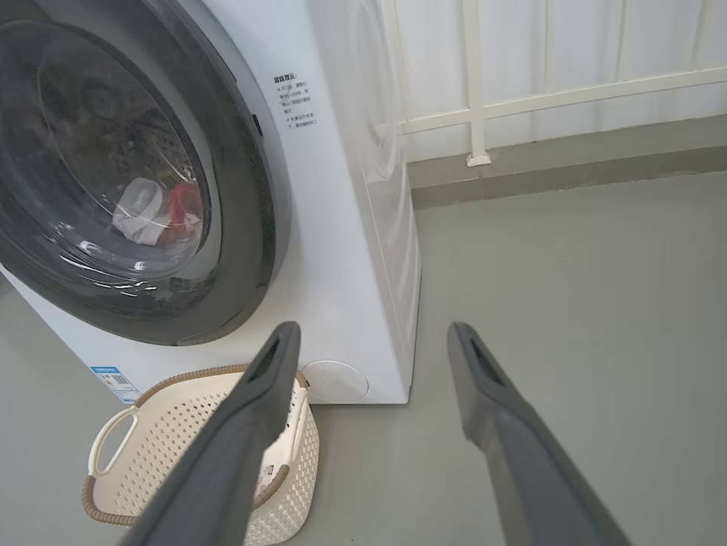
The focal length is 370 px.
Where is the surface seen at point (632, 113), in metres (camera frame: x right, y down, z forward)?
(0.797, -0.472, 1.081)

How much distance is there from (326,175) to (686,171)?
3.447ft

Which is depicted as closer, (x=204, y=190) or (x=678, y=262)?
(x=204, y=190)

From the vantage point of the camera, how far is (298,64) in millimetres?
322

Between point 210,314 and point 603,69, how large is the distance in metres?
1.18

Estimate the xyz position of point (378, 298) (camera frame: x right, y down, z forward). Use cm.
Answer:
(1.9, 3.1, 46.5)

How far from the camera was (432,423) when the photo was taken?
1.859ft

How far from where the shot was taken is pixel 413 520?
0.46 meters

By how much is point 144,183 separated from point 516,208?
0.88 meters

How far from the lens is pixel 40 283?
1.644ft

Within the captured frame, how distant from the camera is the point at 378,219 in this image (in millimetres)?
476

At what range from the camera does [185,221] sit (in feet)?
1.75

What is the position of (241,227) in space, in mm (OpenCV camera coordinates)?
(-127, -48, 391)

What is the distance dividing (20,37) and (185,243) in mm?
275

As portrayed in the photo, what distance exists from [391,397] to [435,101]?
2.952 feet

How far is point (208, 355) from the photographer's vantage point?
23.20 inches

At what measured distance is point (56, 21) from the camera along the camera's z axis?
0.32 m

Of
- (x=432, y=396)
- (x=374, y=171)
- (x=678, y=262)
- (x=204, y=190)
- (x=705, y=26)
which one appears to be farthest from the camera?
(x=705, y=26)

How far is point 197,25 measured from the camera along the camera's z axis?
29.7 centimetres

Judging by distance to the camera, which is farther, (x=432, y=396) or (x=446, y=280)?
(x=446, y=280)

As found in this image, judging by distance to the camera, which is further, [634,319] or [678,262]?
[678,262]

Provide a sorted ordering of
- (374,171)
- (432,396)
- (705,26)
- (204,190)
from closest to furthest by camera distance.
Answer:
(204,190), (374,171), (432,396), (705,26)

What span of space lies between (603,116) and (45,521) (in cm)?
159.8
